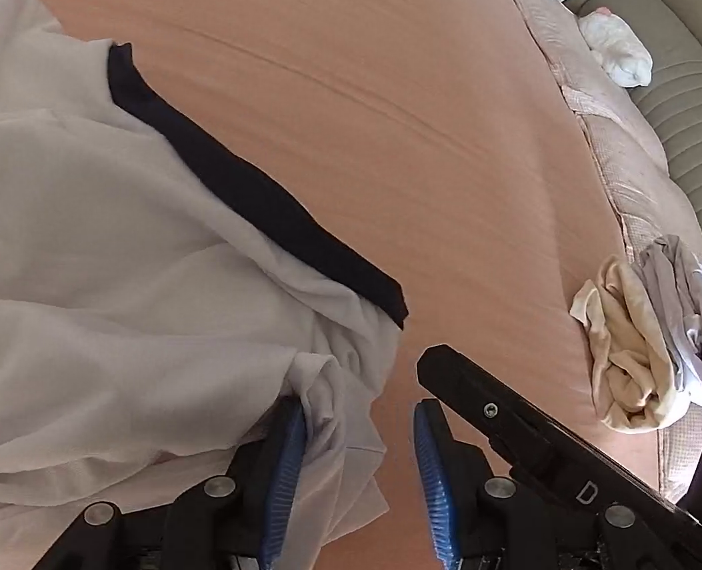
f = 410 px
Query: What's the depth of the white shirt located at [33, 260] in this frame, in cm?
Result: Maybe 10 centimetres.
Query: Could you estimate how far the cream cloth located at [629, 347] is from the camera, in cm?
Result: The camera is 30 centimetres from the cream cloth located at [629, 347].
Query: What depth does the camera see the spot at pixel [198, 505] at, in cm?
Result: The depth is 7 centimetres.
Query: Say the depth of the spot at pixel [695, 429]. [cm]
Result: It's 38 centimetres away.
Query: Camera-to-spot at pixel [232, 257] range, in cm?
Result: Looks like 15 centimetres.
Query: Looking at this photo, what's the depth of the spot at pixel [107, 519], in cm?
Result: It's roughly 6 centimetres from the lens.
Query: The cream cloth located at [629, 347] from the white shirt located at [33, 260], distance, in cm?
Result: It comes to 40 centimetres.
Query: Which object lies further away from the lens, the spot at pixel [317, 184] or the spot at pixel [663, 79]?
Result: The spot at pixel [663, 79] is farther.
